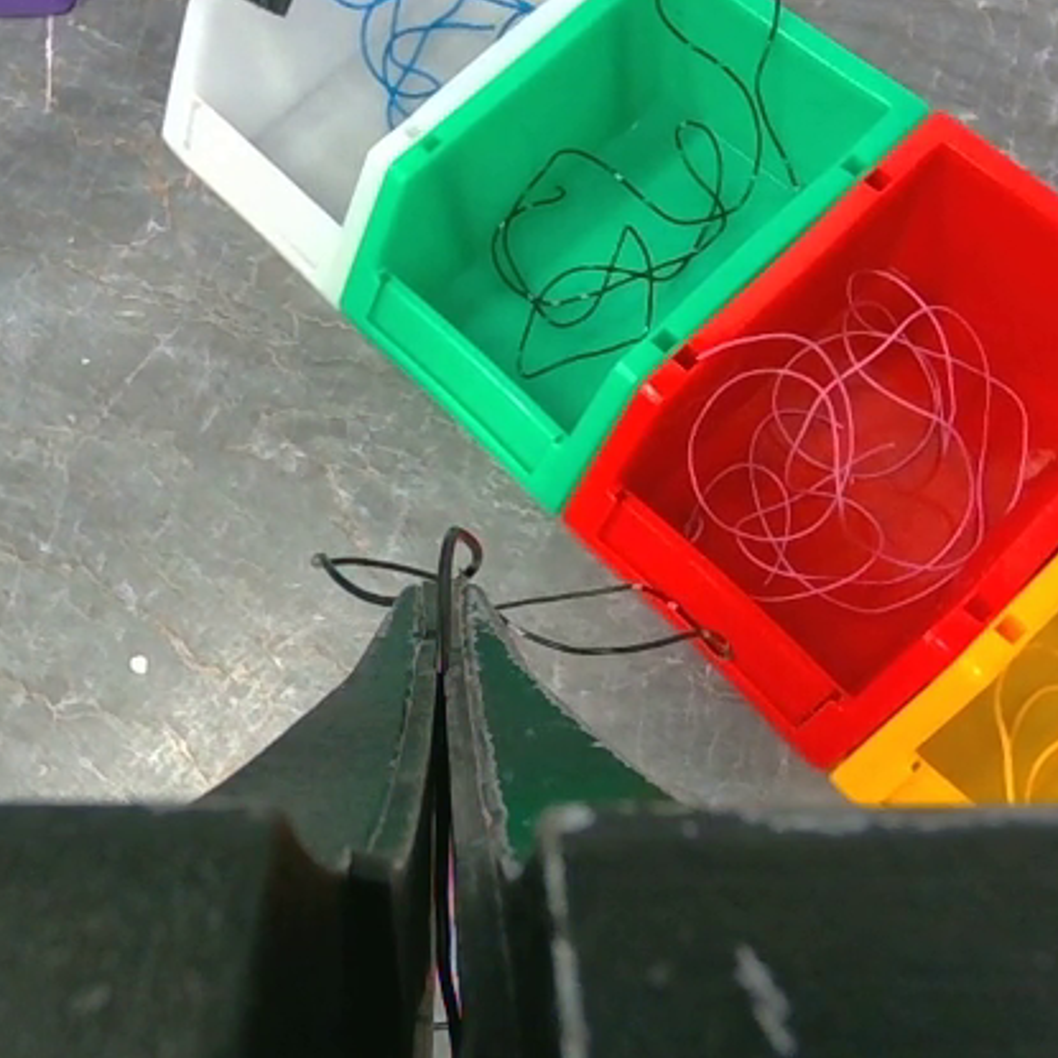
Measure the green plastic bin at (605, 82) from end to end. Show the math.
Actual size ≈ 17.8 cm
Edges: (427, 390), (768, 21)
Apparent size = √((768 − 427)² + (390 − 21)²) = 502 px
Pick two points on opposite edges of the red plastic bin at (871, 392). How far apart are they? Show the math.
Actual size ≈ 11.8 cm
Edges: (755, 281), (1047, 559)
Apparent size = √((1047 − 755)² + (559 − 281)²) = 403 px
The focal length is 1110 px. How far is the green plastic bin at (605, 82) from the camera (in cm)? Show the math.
Distance = focal length × actual size / apparent size = 1110 × 17.8 / 502 = 39.4 cm
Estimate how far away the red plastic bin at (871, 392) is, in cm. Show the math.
Distance = focal length × actual size / apparent size = 1110 × 11.8 / 403 = 32.5 cm
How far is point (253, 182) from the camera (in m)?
0.443
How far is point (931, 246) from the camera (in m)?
0.387
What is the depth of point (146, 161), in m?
0.504
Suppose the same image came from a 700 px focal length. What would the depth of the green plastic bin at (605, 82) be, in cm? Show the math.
Distance = focal length × actual size / apparent size = 700 × 17.8 / 502 = 24.8 cm
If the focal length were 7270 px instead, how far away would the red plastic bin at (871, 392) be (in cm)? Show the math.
Distance = focal length × actual size / apparent size = 7270 × 11.8 / 403 = 212.9 cm
